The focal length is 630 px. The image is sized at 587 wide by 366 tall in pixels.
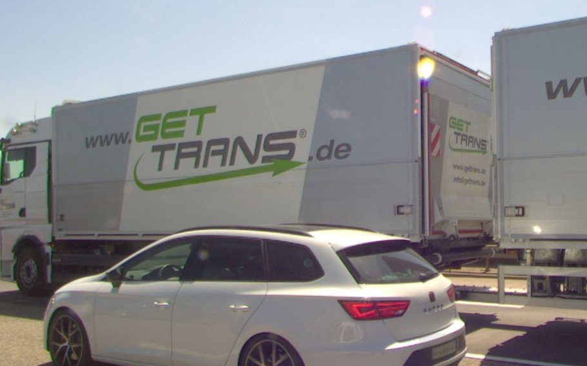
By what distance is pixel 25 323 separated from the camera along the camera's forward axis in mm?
9858

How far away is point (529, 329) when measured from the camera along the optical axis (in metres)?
7.96

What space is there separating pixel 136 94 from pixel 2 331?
4.24 m

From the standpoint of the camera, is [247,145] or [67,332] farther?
[247,145]

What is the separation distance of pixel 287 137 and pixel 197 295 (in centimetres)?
444

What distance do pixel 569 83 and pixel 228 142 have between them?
5413 mm

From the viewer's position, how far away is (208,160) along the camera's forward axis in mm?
10536

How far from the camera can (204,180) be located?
10.6 meters

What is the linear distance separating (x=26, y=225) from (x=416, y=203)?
30.3ft

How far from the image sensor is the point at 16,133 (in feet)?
47.1

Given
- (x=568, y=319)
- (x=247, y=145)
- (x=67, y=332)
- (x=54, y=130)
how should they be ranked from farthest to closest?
(x=54, y=130)
(x=247, y=145)
(x=568, y=319)
(x=67, y=332)

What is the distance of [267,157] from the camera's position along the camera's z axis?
9.67 m

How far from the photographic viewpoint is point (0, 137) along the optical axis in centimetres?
1434

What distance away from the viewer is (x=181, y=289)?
5582mm

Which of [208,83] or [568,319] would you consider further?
[208,83]

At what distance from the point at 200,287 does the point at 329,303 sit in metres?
1.33

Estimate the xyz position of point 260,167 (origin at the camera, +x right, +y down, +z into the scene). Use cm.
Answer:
(-47, -21, 982)

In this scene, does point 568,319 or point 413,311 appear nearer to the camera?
point 413,311

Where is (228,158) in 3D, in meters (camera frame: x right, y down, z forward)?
(-0.98, -0.37, 10.27)

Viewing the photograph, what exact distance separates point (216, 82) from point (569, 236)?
6.06m

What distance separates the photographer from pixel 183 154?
1093 centimetres

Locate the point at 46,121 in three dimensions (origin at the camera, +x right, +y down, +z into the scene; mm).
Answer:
(-4884, -1167, 13811)

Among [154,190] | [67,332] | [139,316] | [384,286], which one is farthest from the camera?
[154,190]
